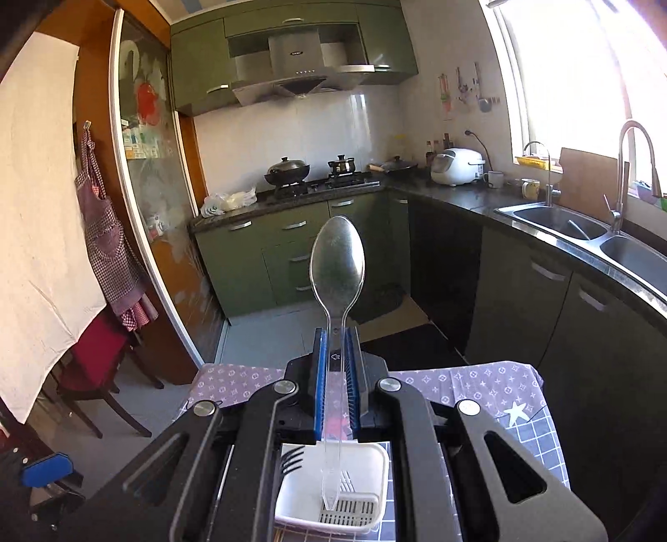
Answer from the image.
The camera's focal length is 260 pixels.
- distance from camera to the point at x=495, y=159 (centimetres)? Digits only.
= 116.6
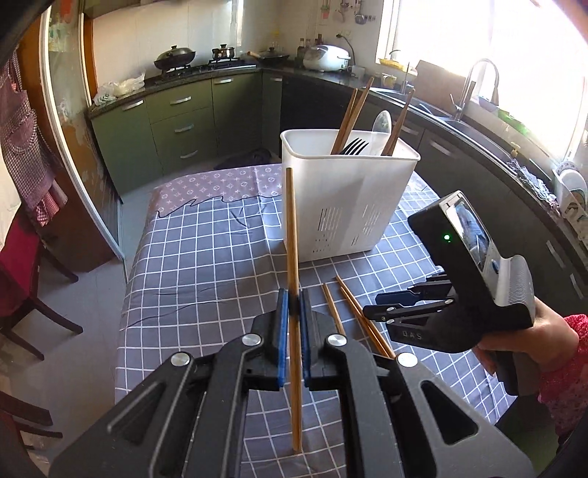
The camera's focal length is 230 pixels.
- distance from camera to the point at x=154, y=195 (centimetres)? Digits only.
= 39.5
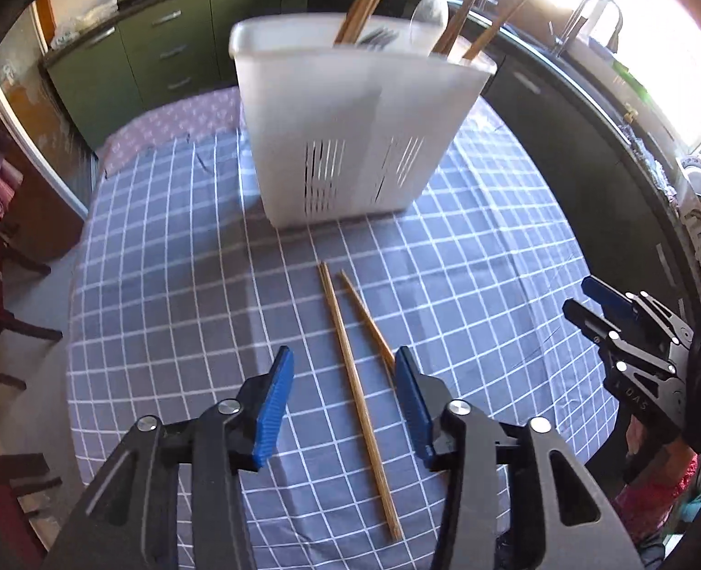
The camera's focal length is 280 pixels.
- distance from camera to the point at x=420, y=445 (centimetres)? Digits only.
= 7.4
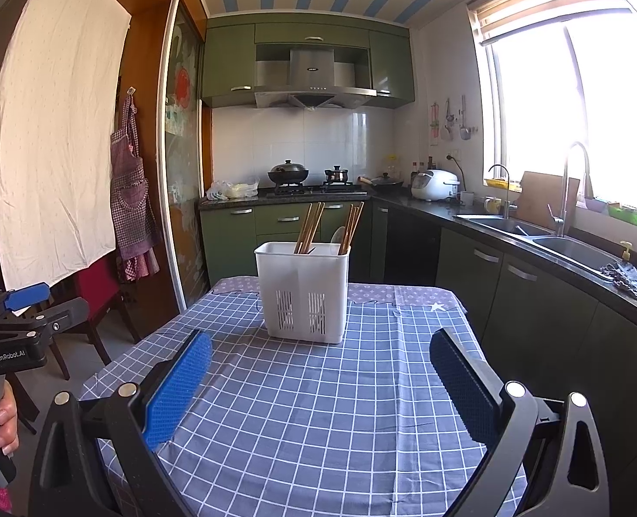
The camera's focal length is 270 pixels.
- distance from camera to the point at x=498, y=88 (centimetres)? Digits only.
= 120.9
